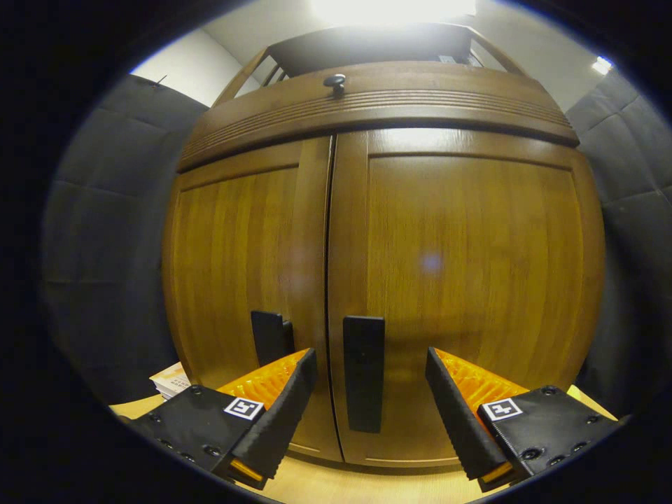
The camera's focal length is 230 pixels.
1. From the camera, how far is the spot at pixel (428, 404), in mm? A rough figure will do.
about 155mm
2. So how far away from us is the spot at pixel (439, 329) in this picture, in mm? A rough figure will do.
about 159mm
3. Range to the spot at pixel (201, 318), in mm? A rough figure will do.
about 251mm
4. I need to know which is nearer the camera, the spot at pixel (503, 253) or the wooden shoe cabinet at (379, 90).
the spot at pixel (503, 253)
5. If I drew a straight line from the spot at pixel (480, 178) to the wooden shoe cabinet at (379, 90), how long would it be, in mm? A rough figure will do.
about 162mm
